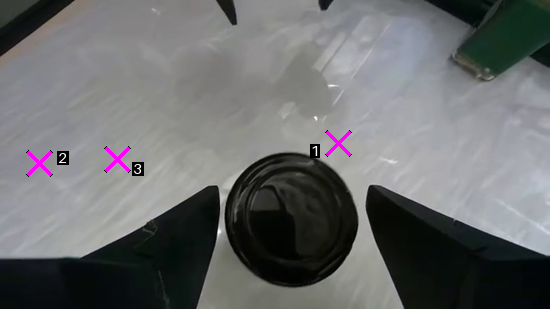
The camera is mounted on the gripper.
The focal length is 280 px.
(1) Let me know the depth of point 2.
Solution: 19.2 cm
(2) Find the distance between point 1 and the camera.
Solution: 22.2 cm
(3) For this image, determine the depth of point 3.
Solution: 19.9 cm
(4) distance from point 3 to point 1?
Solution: 16.4 cm
